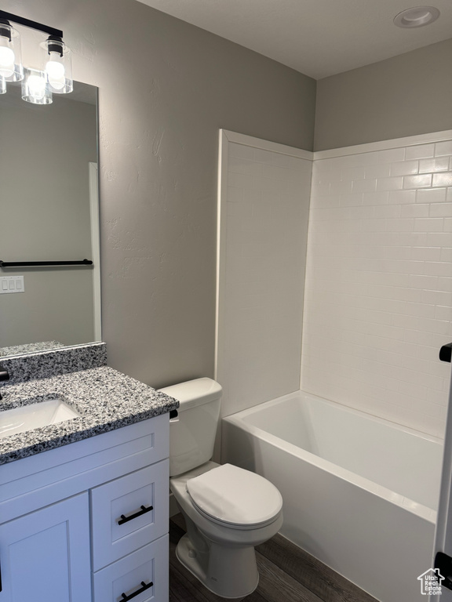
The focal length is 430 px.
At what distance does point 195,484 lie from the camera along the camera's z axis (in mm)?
1930

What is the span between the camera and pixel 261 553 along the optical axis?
218 centimetres

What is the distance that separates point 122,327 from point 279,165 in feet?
4.65

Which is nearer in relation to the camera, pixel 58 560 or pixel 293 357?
pixel 58 560

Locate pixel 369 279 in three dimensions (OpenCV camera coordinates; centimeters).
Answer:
(89, -13, 267)

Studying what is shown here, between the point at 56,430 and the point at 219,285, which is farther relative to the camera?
the point at 219,285

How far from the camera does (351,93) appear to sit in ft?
8.79

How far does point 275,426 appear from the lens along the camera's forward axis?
2.78m

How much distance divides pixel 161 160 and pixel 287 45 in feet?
3.29

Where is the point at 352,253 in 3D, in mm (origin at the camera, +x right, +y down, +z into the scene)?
(809, -303, 2750)

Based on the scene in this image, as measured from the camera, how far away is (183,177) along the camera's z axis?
2.21 m

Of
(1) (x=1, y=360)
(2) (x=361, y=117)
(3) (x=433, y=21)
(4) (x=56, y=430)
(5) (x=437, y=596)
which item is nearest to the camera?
(5) (x=437, y=596)

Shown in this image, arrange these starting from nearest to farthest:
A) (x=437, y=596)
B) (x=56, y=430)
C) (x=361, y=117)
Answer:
(x=437, y=596) → (x=56, y=430) → (x=361, y=117)

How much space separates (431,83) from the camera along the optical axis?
2.33 metres

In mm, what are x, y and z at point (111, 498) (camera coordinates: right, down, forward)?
(-372, 646, 1404)

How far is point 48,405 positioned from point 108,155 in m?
1.08

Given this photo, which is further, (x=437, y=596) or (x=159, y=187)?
(x=159, y=187)

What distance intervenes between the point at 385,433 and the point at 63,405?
1867mm

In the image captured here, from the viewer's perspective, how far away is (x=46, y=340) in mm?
1797

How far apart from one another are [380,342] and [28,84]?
7.36 feet

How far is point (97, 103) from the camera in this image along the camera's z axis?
183 centimetres

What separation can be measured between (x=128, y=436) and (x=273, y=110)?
208 centimetres

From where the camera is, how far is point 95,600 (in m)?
1.41
